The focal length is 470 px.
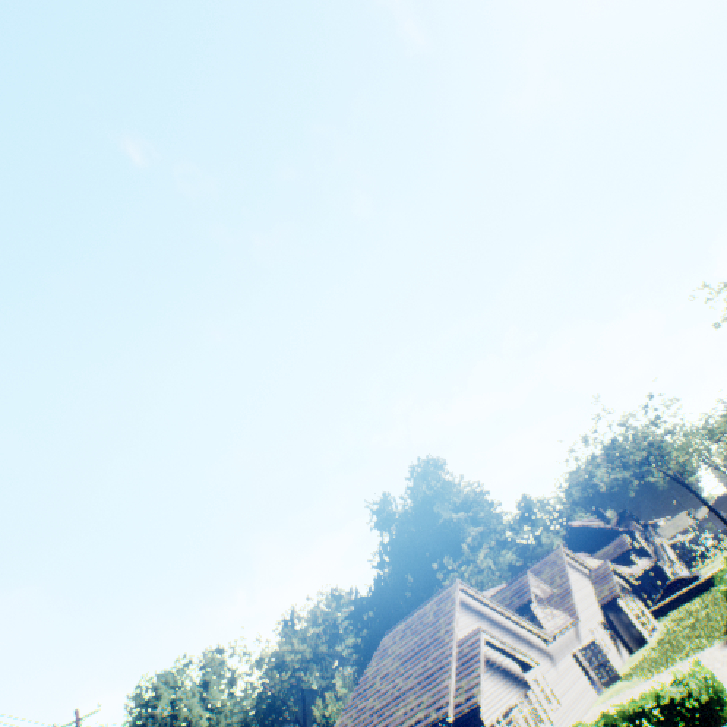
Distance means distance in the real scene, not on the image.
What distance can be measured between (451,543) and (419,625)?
58.0 m

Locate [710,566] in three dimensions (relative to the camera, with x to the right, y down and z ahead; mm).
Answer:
(38181, 22778, 47713)

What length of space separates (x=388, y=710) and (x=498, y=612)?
736 cm

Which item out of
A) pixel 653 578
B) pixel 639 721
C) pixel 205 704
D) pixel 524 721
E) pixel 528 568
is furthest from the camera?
pixel 205 704

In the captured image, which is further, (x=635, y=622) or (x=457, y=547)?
(x=457, y=547)

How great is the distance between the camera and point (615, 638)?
28292 mm

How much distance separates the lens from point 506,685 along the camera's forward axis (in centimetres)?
1744

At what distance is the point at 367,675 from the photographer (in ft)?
72.9

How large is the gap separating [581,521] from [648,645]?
29333 mm

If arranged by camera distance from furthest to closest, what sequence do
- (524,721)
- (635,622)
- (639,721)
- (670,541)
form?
(670,541), (635,622), (524,721), (639,721)

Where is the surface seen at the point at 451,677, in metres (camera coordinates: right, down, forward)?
(3.45, 12.37, 16.87)

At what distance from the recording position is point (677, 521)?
239ft

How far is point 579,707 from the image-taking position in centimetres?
2092

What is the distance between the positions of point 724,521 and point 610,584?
38463 millimetres

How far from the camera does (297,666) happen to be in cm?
6604

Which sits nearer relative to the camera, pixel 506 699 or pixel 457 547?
pixel 506 699

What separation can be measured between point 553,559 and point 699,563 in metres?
42.5

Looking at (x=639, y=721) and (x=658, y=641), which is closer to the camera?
(x=639, y=721)

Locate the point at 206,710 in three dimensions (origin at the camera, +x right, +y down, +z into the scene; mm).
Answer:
(-24509, 55482, 69792)

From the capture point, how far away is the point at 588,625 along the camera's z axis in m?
27.4

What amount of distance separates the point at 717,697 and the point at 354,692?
1769cm

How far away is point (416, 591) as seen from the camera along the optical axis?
67.1 m

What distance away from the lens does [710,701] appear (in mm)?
9460
